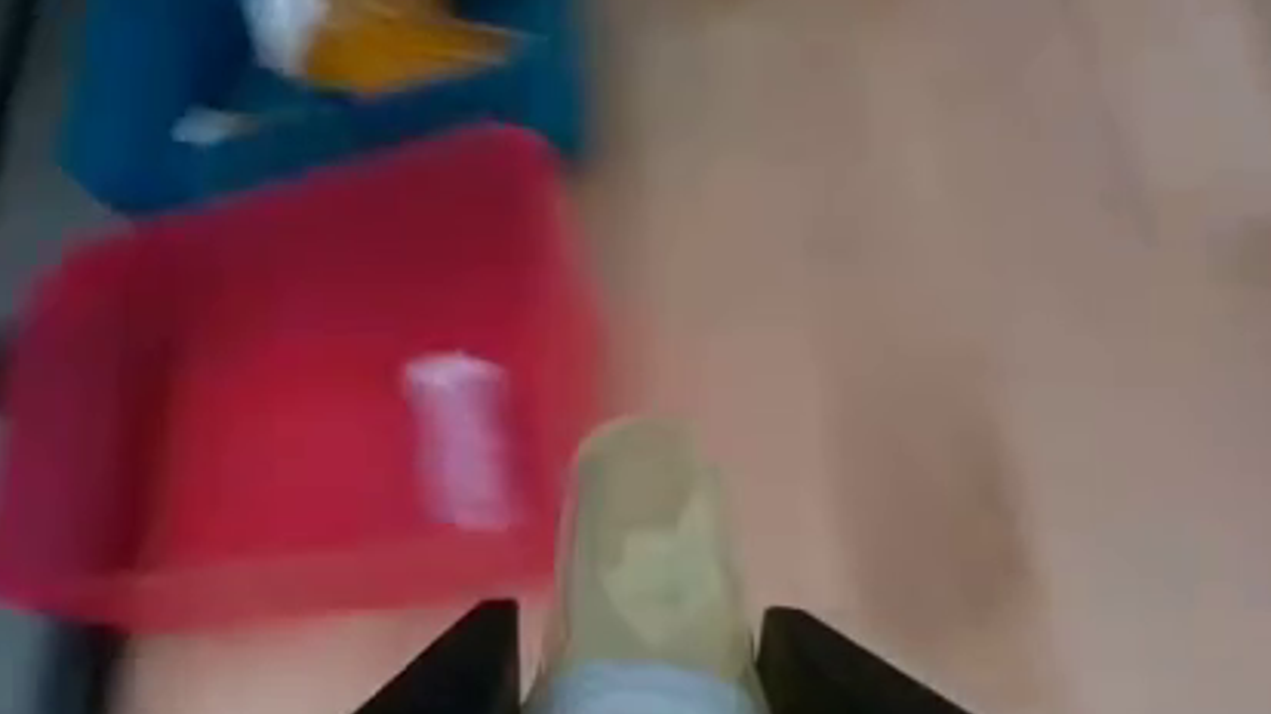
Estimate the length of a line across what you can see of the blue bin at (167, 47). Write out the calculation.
True span ≈ 18.6 cm
Edge pixels: (78, 67), (580, 67)
Span in the image = 580 - 78 = 502 px
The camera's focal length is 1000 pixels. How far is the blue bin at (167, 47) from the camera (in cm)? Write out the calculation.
Distance = focal length * true span / span in the image = 1000 * 18.6 / 502 = 37.1 cm
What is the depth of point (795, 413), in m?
0.298
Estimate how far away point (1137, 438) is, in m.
0.265
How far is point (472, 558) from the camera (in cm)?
27.2
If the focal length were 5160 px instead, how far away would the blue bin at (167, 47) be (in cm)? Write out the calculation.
Distance = focal length * true span / span in the image = 5160 * 18.6 / 502 = 191.2 cm
